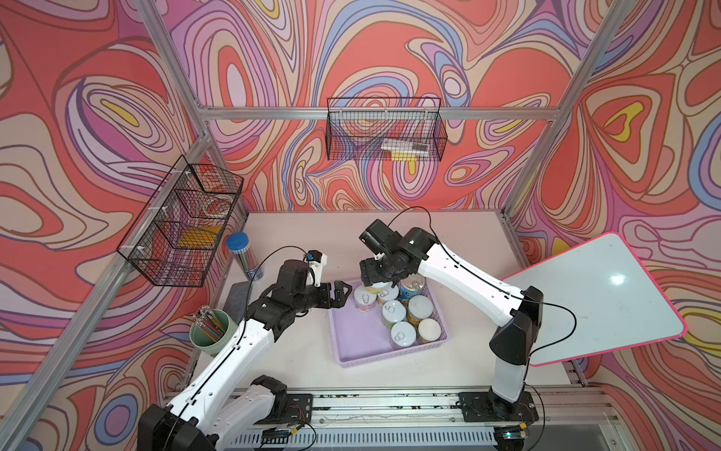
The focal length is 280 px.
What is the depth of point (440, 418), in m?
0.74
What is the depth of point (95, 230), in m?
0.57
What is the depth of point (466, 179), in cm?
114.5
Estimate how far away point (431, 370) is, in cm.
82.1
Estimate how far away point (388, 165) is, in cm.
110.0
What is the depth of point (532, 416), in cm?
73.4
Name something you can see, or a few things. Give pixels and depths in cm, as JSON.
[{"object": "pink can white lid", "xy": [403, 333], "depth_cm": 82.7}, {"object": "white lid can", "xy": [394, 311], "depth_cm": 87.3}, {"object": "lilac plastic basket", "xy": [364, 338], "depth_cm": 87.4}, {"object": "blue lid pencil tube", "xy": [239, 242], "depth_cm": 86.7}, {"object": "yellow item in left basket", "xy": [205, 236], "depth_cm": 72.8}, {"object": "green cup with pencils", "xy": [205, 317], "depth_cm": 74.0}]
